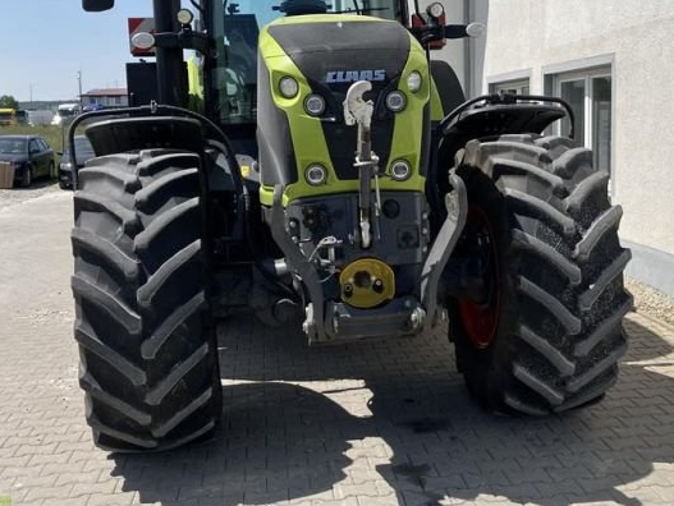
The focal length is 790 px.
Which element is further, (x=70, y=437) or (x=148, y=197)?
(x=70, y=437)

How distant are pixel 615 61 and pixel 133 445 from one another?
18.7ft

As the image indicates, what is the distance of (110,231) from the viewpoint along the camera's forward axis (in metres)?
3.49

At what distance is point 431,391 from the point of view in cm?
460

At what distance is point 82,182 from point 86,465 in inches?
53.3

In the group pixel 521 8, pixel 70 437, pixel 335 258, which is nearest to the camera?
pixel 335 258

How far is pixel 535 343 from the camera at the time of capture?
11.9 ft

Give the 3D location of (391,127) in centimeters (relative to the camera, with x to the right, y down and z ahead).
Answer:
(25, -56, 352)

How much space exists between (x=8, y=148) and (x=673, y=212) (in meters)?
19.5

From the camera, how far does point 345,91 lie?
3485 mm

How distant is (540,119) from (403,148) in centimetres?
136

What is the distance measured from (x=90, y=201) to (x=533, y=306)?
2.06 metres

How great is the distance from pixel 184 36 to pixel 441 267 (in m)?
2.03

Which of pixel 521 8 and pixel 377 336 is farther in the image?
pixel 521 8

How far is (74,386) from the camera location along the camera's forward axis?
511cm

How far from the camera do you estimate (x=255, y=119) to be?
15.4ft

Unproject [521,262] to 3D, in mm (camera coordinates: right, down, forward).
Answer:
(844, 43, 3621)

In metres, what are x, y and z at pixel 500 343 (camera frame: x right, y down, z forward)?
(0.79, 0.43, 3.82)

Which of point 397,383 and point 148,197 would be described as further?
point 397,383

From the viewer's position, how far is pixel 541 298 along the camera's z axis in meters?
3.55

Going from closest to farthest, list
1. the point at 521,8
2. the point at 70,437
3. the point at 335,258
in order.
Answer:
the point at 335,258 → the point at 70,437 → the point at 521,8

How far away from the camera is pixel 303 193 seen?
3508mm

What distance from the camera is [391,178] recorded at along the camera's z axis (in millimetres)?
3531
